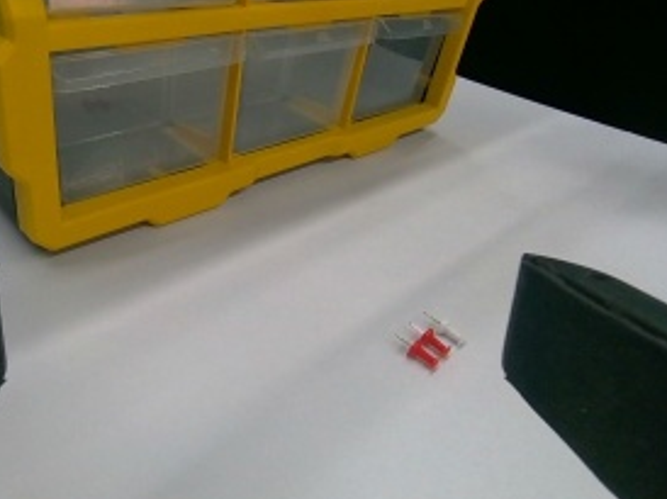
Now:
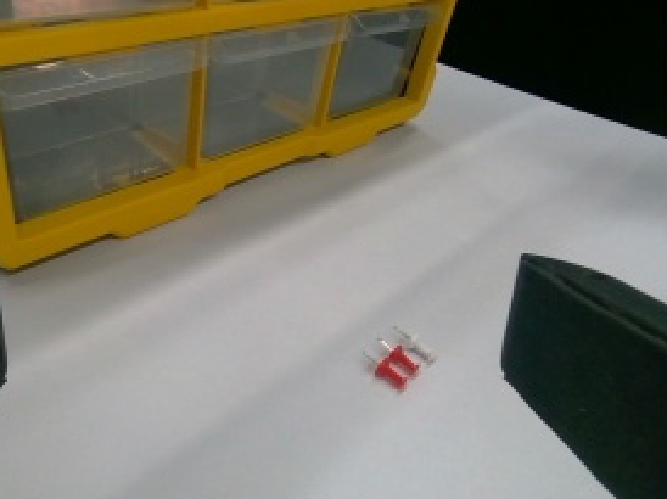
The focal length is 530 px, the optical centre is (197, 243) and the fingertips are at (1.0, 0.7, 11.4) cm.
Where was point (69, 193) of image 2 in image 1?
[108, 180]
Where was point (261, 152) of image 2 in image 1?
[289, 149]
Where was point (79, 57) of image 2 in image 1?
[127, 46]
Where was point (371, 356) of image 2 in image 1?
[404, 339]
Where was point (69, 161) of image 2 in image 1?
[108, 152]
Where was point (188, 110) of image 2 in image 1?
[222, 105]
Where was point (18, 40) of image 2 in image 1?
[75, 26]
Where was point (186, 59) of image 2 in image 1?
[224, 54]
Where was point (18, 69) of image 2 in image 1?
[73, 54]
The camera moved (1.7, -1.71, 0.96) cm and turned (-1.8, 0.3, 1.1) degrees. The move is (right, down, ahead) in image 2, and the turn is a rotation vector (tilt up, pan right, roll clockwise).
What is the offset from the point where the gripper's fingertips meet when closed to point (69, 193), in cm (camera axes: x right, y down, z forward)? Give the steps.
Match in image 1: (108, 180)
Lens distortion: small
Corrected for the turn = (108, 180) rotated by (1.8, -0.3, -1.1) degrees = (103, 165)
Disparity in x = 103 - 69 = 34 px
Pixels from centre = 103 - 197 = -94 px
Depth = (focal length * move right - pixels from centre * move ahead) / disparity = (530 * 1.7 - (-94) * 0.96) / 34 = (901 - (-90.24)) / 34 = 991.24 / 34 = 29.2 cm
Right of the camera = (x - centre x) * depth / focal length = (69 - 197) * 29.2 / 530 = -7.1 cm
Down from the camera = (y - centre y) * depth / focal length = (193 - 243) * 29.2 / 530 = -2.8 cm
Offset = (right, down, depth) - fingertips = (-7.1, -2.8, 29.2) - (1.0, 0.7, 11.4) = (-8.1, -3.5, 17.8) cm
If I closed now, would that point be between the fingertips? no
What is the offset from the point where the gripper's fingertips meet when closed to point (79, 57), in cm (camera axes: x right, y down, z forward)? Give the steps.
Match in image 1: (127, 46)
Lens distortion: small
Corrected for the turn = (127, 46) rotated by (1.8, -0.3, -1.1) degrees = (119, 28)
Disparity in x = 119 - 79 = 40 px
Pixels from centre = 119 - 197 = -78 px
Depth = (focal length * move right - pixels from centre * move ahead) / disparity = (530 * 1.7 - (-78) * 0.96) / 40 = (901 - (-74.88)) / 40 = 975.88 / 40 = 24.4 cm
Right of the camera = (x - centre x) * depth / focal length = (79 - 197) * 24.4 / 530 = -5.4 cm
Down from the camera = (y - centre y) * depth / focal length = (57 - 243) * 24.4 / 530 = -8.6 cm
Offset = (right, down, depth) - fingertips = (-5.4, -8.6, 24.4) - (1.0, 0.7, 11.4) = (-6.4, -9.3, 13.0) cm
If I closed now, would that point be between the fingertips? no
